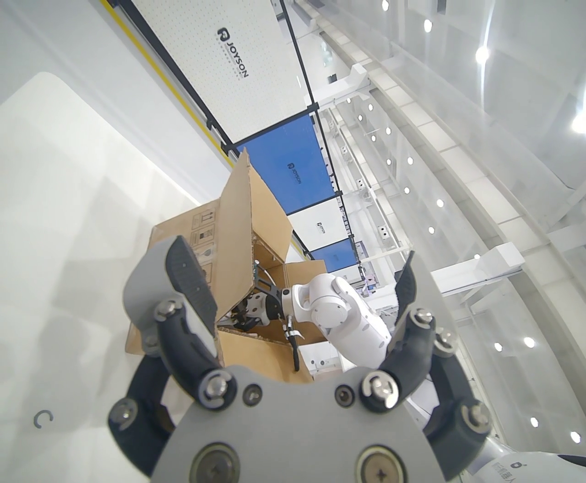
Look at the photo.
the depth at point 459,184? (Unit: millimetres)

About 5489 millimetres

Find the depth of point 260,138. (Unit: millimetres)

About 2516 millimetres

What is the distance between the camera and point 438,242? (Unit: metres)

About 6.495 metres

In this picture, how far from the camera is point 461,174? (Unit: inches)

About 202.6 inches

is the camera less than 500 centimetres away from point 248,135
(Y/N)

Y

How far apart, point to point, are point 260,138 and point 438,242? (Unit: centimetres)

About 621.2 centimetres

